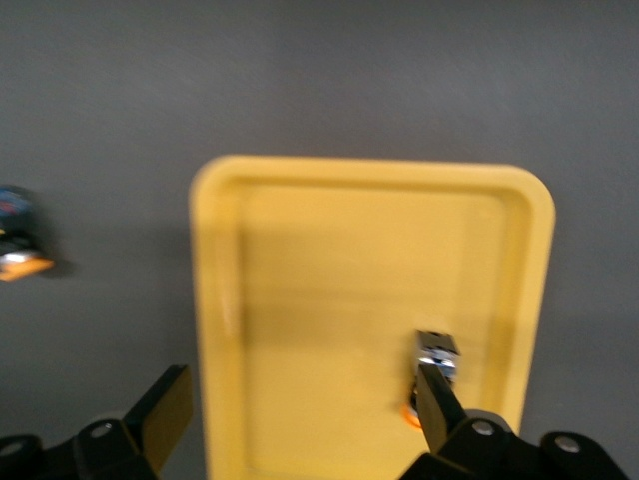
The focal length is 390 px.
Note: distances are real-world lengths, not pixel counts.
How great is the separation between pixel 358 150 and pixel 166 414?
23.6 cm

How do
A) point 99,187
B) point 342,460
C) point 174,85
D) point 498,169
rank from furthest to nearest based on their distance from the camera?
point 342,460, point 99,187, point 174,85, point 498,169

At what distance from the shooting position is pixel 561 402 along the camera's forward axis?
1.100 ft

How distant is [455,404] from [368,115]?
23.5cm

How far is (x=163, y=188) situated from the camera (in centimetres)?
33.3

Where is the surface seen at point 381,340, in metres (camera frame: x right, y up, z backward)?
(0.052, -0.087, -0.339)

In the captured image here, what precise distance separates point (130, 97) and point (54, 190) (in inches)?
4.47

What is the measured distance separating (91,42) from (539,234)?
0.383 metres

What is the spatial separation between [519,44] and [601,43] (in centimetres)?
5.5

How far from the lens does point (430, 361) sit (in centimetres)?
30.0

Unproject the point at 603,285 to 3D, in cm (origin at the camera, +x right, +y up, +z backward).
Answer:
(22.7, -3.5, -30.9)

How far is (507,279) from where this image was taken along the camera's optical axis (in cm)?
31.0

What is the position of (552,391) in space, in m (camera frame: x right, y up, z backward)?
(0.201, -0.131, -0.334)

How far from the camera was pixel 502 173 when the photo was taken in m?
0.274

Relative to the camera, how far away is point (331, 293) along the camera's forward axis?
33.5cm

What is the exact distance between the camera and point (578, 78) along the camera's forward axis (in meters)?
0.278

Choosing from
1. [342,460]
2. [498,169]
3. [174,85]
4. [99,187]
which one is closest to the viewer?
[498,169]

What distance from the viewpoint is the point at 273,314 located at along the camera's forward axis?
345 mm

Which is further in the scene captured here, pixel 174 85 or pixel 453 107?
pixel 174 85

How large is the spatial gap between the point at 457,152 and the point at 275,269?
0.177m

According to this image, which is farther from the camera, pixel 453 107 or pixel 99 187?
pixel 99 187

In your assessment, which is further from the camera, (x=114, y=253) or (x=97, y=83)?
(x=114, y=253)

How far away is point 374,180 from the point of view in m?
0.287
